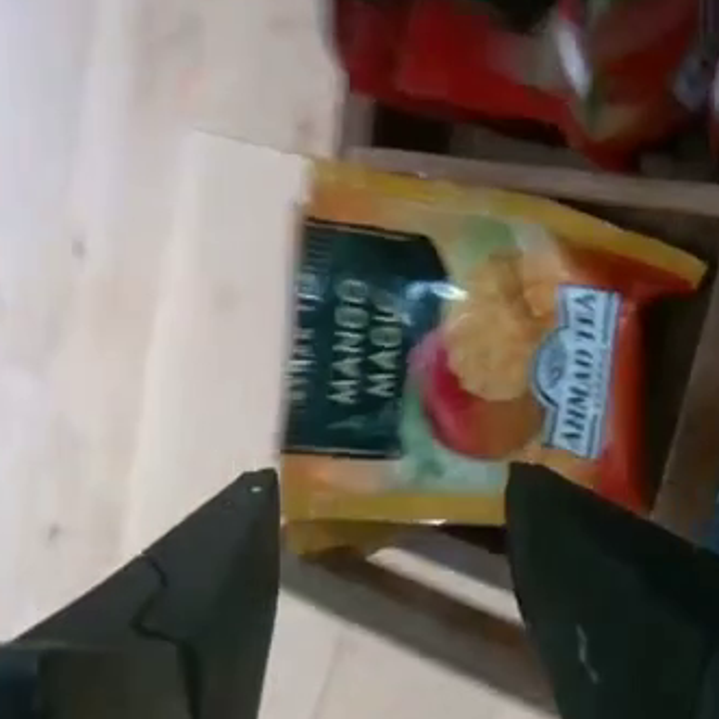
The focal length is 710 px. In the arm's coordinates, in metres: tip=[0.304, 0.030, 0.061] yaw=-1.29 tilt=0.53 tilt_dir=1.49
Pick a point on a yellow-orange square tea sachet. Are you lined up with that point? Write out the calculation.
Yellow-orange square tea sachet: pixel (476, 372)
Where the gripper would land: (419, 458)
Offset right in the image ~ 0.007 m
Offset up in the image ~ 0.015 m
Image right, in the arm's axes = (cos(yaw), sin(yaw)) = (cos(-1.29), sin(-1.29)) = (0.277, -0.961)
Image up, in the arm's axes = (-sin(yaw), cos(yaw)) = (0.961, 0.277)
Move = offset right * image right + offset up * image up = 0.007 * (0.277, -0.961) + 0.015 * (0.961, 0.277) = (0.016, -0.003) m
New position = tip + move = (0.304, 0.030) + (0.016, -0.003) = (0.320, 0.027) m
Distance to move = sqrt(0.016**2 + (-0.003)**2) = 0.016 m
Lined up (within 0.02 m)? 0.016 < 0.02, so yes
